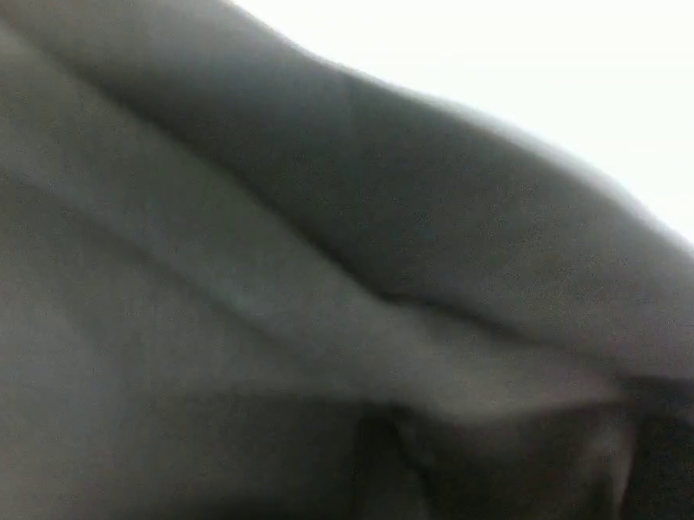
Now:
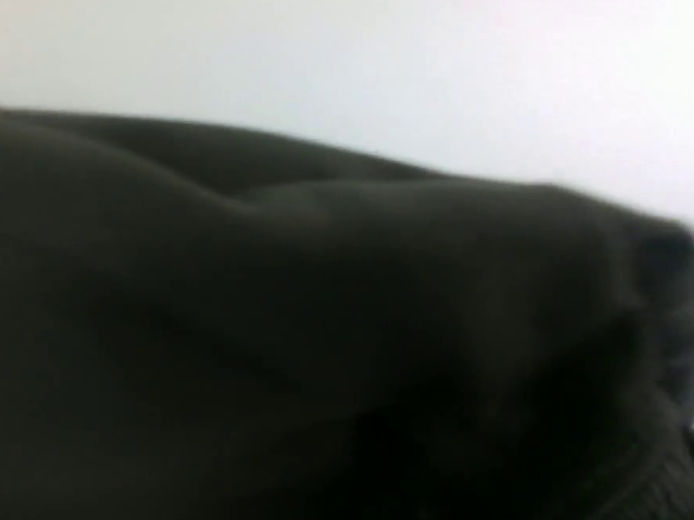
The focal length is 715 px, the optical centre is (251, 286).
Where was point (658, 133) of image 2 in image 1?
out of view
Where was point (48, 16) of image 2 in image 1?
out of view
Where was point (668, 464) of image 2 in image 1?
on the gripper
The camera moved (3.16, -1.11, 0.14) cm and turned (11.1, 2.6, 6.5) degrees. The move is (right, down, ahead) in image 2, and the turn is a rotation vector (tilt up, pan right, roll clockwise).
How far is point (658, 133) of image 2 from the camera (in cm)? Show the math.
Match in image 1: out of view, so can't triangulate
Estimated depth: about 10.8 cm
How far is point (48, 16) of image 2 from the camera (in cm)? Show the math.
Match in image 1: out of view, so can't triangulate
Estimated depth: about 11.4 cm
